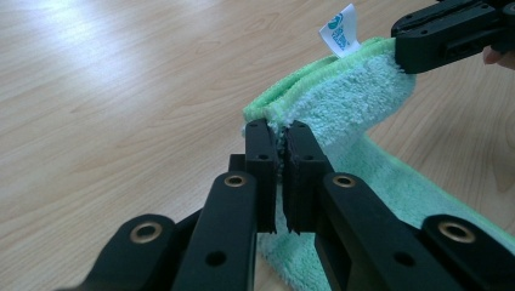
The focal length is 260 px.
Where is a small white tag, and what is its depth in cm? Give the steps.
Position in the image: (337, 33)
Opposite edges: (330, 46), (357, 24)
Span in the image = √((357 - 330)² + (46 - 24)²) = 35 px
Physical span ≈ 1.5 cm
Distance from the camera = focal length × physical span / span in the image = 260 × 1.5 / 35 = 11.1 cm
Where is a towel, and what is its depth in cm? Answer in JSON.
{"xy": [340, 95], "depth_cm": 11.5}
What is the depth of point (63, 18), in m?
0.285
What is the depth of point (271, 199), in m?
0.082
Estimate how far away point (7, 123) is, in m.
0.201
